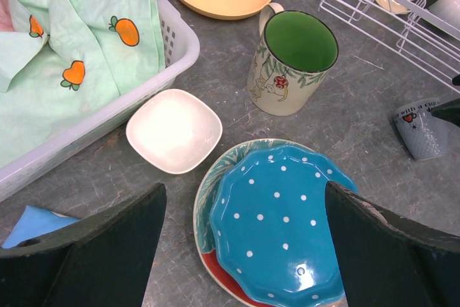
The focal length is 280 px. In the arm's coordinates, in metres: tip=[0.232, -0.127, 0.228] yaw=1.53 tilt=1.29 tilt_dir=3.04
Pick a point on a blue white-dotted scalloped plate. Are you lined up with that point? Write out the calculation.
Blue white-dotted scalloped plate: at (276, 252)
Where the gripper would land if lowered vertically: (214, 232)
Error right in the image ≈ 0.075 m
Error up in the image ≈ -0.022 m
Image right, in the arm's axes = (cos(yaw), sin(yaw)) = (cos(1.53), sin(1.53)) = (0.041, 0.999)
Image up, in the arm's axes = (-sin(yaw), cos(yaw)) = (-0.999, 0.041)
Move = error right · image right + error up · image up = 0.075 · (0.041, 0.999) + (-0.022) · (-0.999, 0.041) = (0.025, 0.074) m
Target = tip + move = (0.232, -0.127) + (0.025, 0.074) = (0.257, -0.053) m
Distance to move = √(0.025² + 0.074²) = 0.078 m
Lined up (within 0.02 m)? 0.078 ≥ 0.02, so no
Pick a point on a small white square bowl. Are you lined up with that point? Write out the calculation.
Small white square bowl: at (174, 126)
Where the gripper would land if lowered vertically: (214, 232)
Error right in the image ≈ -0.057 m
Error up in the image ≈ 0.136 m
Image right, in the arm's axes = (cos(yaw), sin(yaw)) = (cos(1.53), sin(1.53)) = (0.041, 0.999)
Image up, in the arm's axes = (-sin(yaw), cos(yaw)) = (-0.999, 0.041)
Move = error right · image right + error up · image up = -0.057 · (0.041, 0.999) + 0.136 · (-0.999, 0.041) = (-0.138, -0.051) m
Target = tip + move = (0.232, -0.127) + (-0.138, -0.051) = (0.094, -0.178) m
Distance to move = √((-0.138)² + (-0.051)²) = 0.147 m
Lined up (within 0.02 m)? 0.147 ≥ 0.02, so no
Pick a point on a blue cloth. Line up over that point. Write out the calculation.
Blue cloth: at (39, 222)
Where the gripper would land if lowered vertically: (214, 232)
Error right in the image ≈ -0.192 m
Error up in the image ≈ 0.010 m
Image right, in the arm's axes = (cos(yaw), sin(yaw)) = (cos(1.53), sin(1.53)) = (0.041, 0.999)
Image up, in the arm's axes = (-sin(yaw), cos(yaw)) = (-0.999, 0.041)
Move = error right · image right + error up · image up = -0.192 · (0.041, 0.999) + 0.010 · (-0.999, 0.041) = (-0.018, -0.191) m
Target = tip + move = (0.232, -0.127) + (-0.018, -0.191) = (0.214, -0.318) m
Distance to move = √((-0.018)² + (-0.191)²) = 0.192 m
Already lined up (within 0.02 m)? 0.192 ≥ 0.02, so no
